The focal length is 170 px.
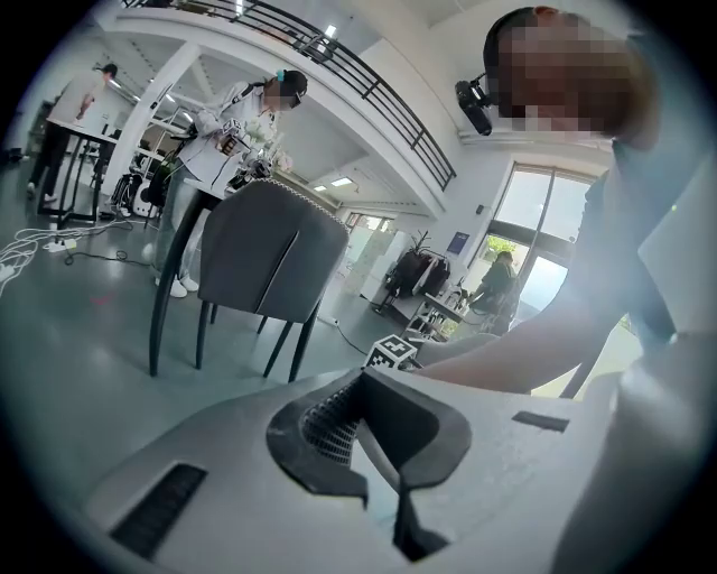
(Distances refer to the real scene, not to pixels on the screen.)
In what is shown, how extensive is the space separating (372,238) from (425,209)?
4.957 ft

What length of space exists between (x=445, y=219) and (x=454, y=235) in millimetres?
528

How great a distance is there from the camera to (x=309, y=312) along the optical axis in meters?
0.62

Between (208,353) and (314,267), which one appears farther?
(208,353)

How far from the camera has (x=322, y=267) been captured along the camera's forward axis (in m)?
0.52

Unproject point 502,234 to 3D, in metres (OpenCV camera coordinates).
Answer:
(2.699, -0.941, 2.602)

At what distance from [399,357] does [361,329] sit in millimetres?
1804

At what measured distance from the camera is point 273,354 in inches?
28.66

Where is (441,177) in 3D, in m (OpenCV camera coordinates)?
(1.902, -2.479, 3.344)

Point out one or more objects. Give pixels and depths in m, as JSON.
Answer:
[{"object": "dark grey chair", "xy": [263, 252], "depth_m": 0.416}]

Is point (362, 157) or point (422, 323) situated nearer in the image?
point (422, 323)

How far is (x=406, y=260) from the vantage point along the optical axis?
2.84 meters

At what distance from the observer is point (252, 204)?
0.34 m

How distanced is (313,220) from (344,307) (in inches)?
82.99

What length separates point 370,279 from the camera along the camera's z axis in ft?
12.35

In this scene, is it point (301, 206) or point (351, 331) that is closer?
point (301, 206)

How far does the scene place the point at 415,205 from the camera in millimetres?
4128

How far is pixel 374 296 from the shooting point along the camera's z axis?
11.546 ft
